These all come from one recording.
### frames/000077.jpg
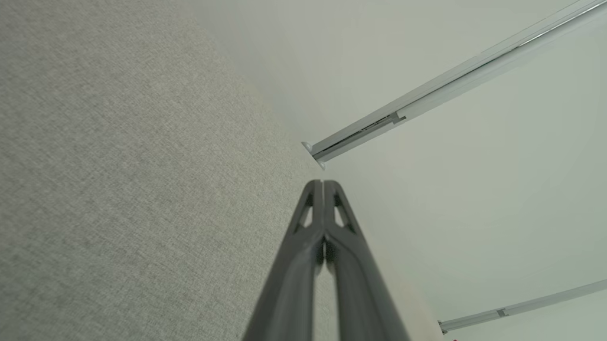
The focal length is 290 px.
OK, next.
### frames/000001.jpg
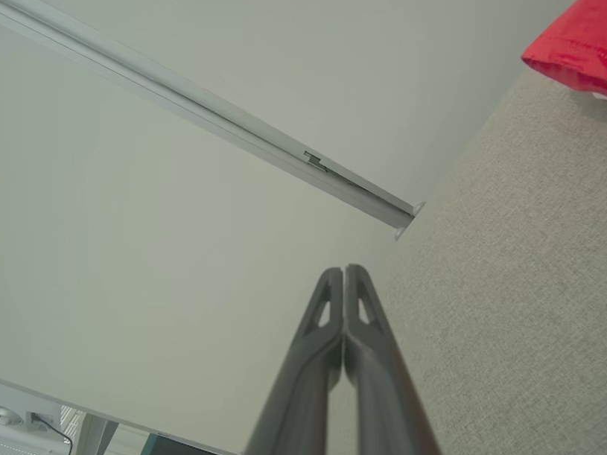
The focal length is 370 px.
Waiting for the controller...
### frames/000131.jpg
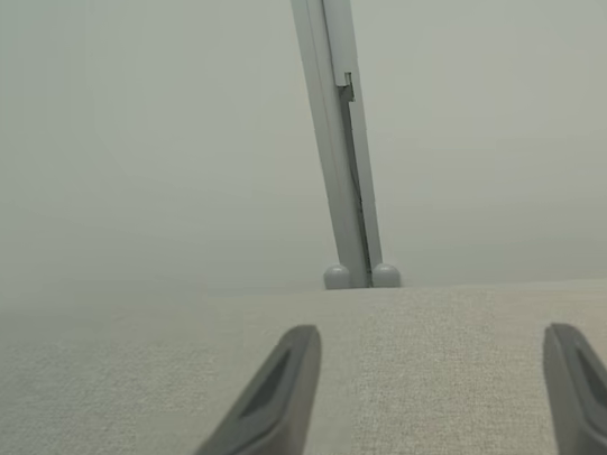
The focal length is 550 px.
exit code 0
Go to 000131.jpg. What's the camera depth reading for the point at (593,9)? Its depth is about 618 mm.
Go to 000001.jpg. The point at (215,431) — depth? 1165 mm from the camera.
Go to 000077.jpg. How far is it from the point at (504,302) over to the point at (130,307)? Estimated: 1434 mm.
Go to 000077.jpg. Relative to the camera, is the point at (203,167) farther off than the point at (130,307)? Yes
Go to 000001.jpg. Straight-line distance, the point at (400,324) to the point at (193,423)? Close to 1058 mm.
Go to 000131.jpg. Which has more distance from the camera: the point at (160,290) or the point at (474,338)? Probably the point at (160,290).
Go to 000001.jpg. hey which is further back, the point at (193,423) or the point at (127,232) The point at (193,423) lies farther out.
